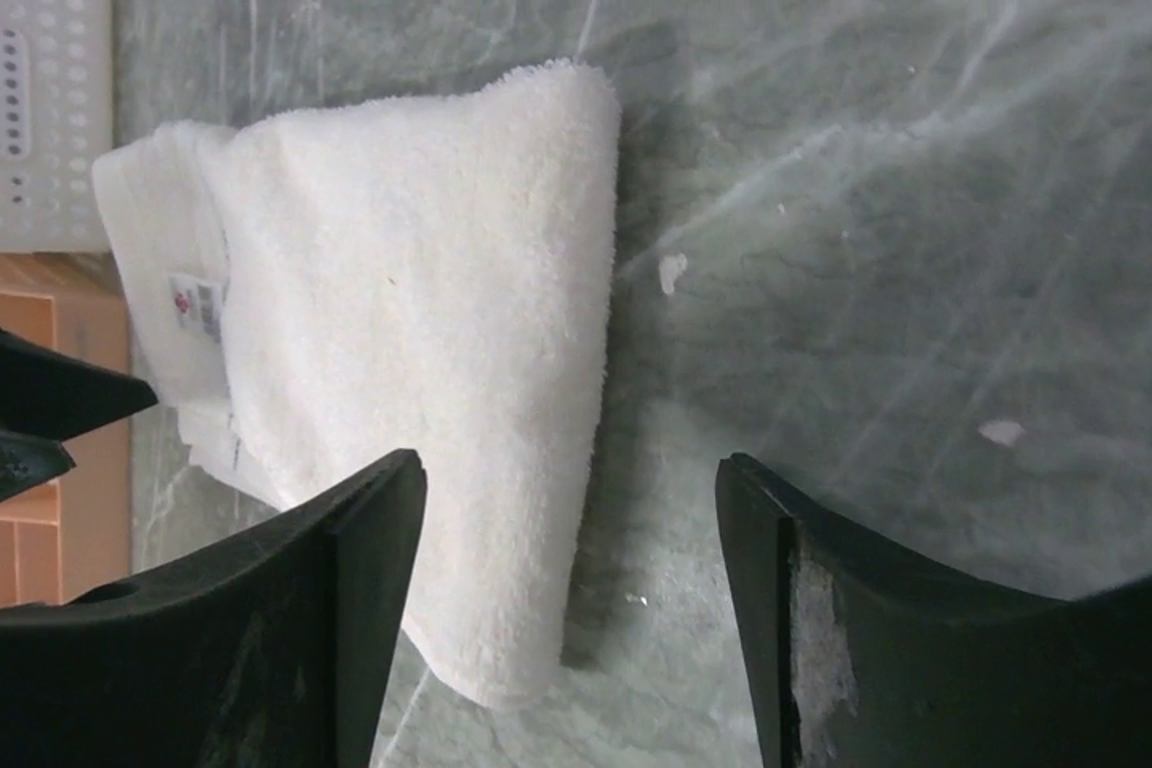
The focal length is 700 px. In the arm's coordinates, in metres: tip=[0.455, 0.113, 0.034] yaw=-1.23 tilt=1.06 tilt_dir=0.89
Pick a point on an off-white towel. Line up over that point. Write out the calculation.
Off-white towel: pixel (418, 208)
Where the gripper would land: (650, 455)
Error right in the picture ≈ -0.061 m
Error up in the picture ≈ 0.064 m
Picture right, in the arm's axes = (cos(yaw), sin(yaw)) = (cos(-1.23), sin(-1.23)) = (0.334, -0.942)
Picture up, in the arm's axes = (-sin(yaw), cos(yaw)) = (0.942, 0.334)
Move = error right × picture right + error up × picture up = -0.061 × (0.334, -0.942) + 0.064 × (0.942, 0.334) = (0.040, 0.079) m
Goal = tip + move = (0.455, 0.113) + (0.040, 0.079) = (0.495, 0.192) m
Distance to move = √(0.040² + 0.079²) = 0.089 m
Lined up before moving (within 0.02 m)? 0.089 ≥ 0.02, so no
